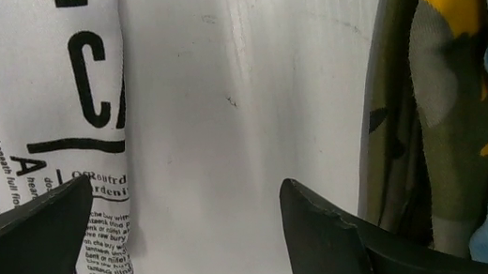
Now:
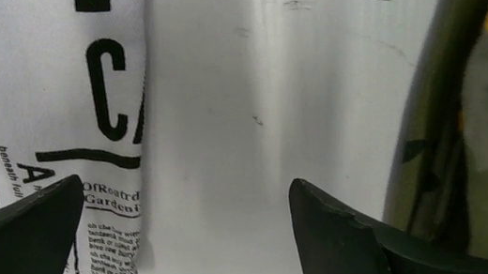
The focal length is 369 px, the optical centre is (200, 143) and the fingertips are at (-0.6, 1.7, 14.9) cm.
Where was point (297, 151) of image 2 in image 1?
[270, 129]
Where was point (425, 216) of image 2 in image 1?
[397, 183]
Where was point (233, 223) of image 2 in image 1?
[217, 203]
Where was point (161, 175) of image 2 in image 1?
[146, 157]
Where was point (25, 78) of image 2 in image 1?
[14, 73]
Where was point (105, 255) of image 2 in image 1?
[98, 242]
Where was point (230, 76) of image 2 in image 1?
[202, 61]
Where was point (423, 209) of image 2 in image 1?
[394, 177]
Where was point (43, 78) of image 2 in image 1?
[30, 72]
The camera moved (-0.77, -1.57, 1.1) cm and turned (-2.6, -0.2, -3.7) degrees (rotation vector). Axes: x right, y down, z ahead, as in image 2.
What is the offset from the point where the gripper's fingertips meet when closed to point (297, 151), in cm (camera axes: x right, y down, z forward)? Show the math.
Same point in image 1: (270, 129)
Lens distortion: small
Without the rotation = (270, 129) rotated by (2.6, 0.2, 3.7) degrees = (273, 117)
Disparity in y = 117 - 151 = -34 px
Pixels from centre = 117 - 143 = -26 px
Depth = (focal length * move down - pixels from centre * move ahead) / disparity = (369 * (-1.57) - (-26) * 1.1) / (-34) = (-579.33 - (-28.6)) / (-34) = -550.73 / (-34) = 16.2 cm
Right of the camera = (x - centre x) * depth / focal length = (297 - 200) * 16.2 / 369 = 4.3 cm
Down from the camera = (y - centre y) * depth / focal length = (151 - 143) * 16.2 / 369 = 0.4 cm
From the fingertips = (right, down, depth) - fingertips = (4.3, 0.4, 16.2) - (-0.6, 1.7, 14.9) = (4.9, -1.3, 1.3) cm
Is that point where the fingertips would close? no
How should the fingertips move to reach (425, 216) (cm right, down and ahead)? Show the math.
Same point in image 1: (397, 183)
Lens distortion: small
Without the rotation = (397, 183) rotated by (2.6, 0.2, 3.7) degrees = (395, 179)
Disparity in y = 179 - 216 = -37 px
Pixels from centre = 179 - 143 = 36 px
Depth = (focal length * move down - pixels from centre * move ahead) / disparity = (369 * (-1.57) - 36 * 1.1) / (-37) = (-579.33 - 39.6) / (-37) = -618.93 / (-37) = 16.7 cm
Right of the camera = (x - centre x) * depth / focal length = (425 - 200) * 16.7 / 369 = 10.2 cm
Down from the camera = (y - centre y) * depth / focal length = (216 - 143) * 16.7 / 369 = 3.3 cm
From the fingertips = (right, down, depth) - fingertips = (10.2, 3.3, 16.7) - (-0.6, 1.7, 14.9) = (10.8, 1.6, 1.8) cm
Is that point where the fingertips would close? no
